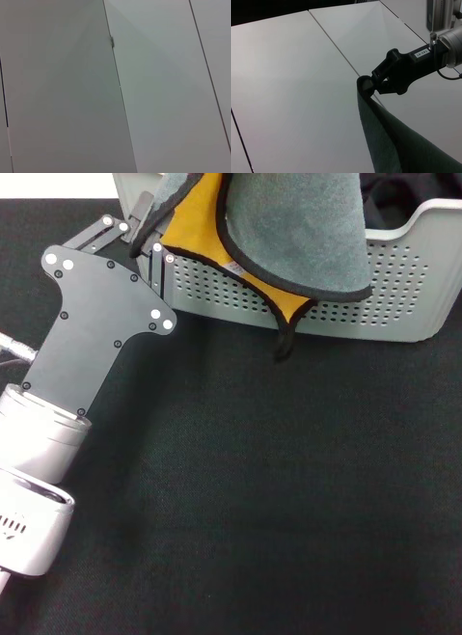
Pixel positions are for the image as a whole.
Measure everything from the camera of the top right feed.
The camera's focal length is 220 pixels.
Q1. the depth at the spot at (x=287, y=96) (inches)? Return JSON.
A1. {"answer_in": 24.1}

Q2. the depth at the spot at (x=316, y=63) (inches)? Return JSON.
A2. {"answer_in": 27.9}

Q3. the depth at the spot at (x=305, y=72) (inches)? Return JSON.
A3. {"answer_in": 26.6}

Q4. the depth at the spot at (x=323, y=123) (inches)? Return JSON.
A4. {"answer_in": 22.7}

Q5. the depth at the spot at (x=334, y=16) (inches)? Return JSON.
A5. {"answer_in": 35.7}

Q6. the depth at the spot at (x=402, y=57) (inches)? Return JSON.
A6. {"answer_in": 15.6}

